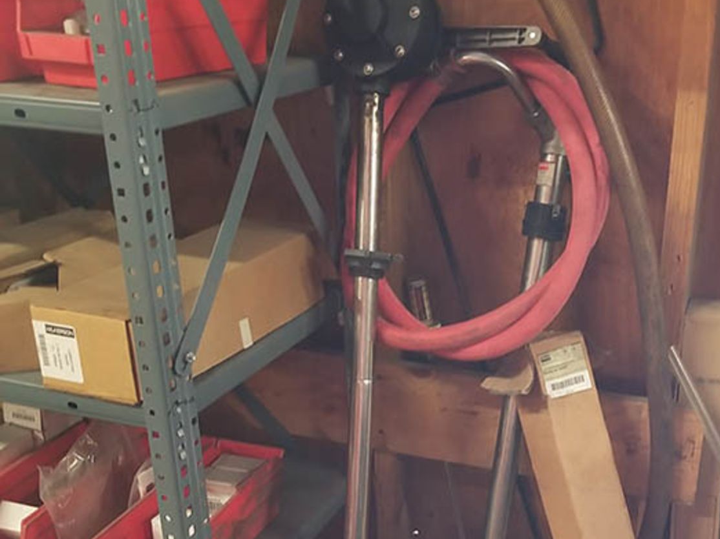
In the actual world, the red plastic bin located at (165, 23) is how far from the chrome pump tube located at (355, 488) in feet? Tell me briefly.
2.0 ft
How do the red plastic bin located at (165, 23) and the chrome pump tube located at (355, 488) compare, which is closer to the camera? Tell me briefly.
The red plastic bin is nearer the lens.
